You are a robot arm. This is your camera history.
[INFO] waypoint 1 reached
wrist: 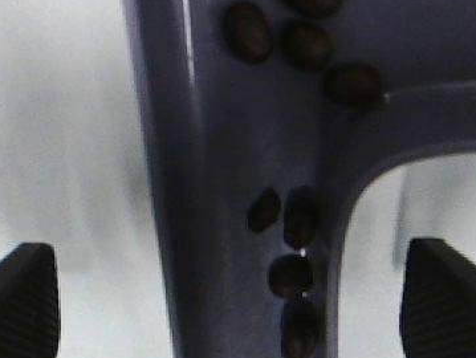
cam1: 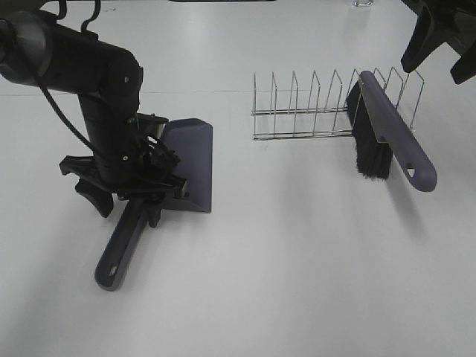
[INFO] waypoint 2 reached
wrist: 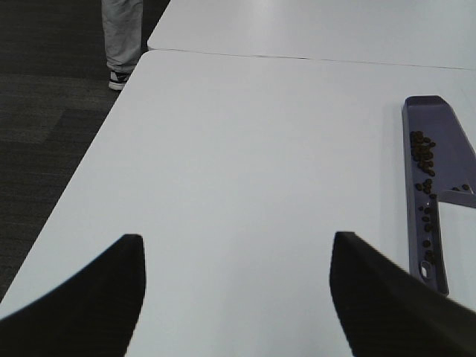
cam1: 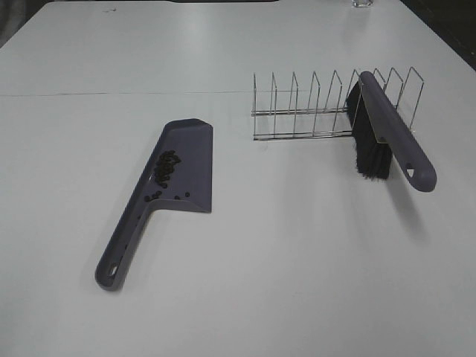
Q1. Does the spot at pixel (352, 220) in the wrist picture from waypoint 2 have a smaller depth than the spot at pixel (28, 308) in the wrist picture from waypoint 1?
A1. nope

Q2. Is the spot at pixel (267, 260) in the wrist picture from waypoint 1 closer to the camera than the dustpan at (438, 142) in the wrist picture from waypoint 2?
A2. yep

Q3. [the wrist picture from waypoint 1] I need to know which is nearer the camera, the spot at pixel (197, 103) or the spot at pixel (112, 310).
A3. the spot at pixel (197, 103)

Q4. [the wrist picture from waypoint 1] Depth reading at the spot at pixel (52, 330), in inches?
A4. 4.7 inches

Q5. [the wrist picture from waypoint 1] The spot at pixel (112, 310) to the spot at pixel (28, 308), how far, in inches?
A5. 2.2 inches

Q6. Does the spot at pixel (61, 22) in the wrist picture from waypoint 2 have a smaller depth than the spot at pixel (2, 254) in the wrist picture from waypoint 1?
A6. nope

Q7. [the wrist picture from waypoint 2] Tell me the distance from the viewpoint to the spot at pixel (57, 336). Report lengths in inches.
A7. 2.6 inches

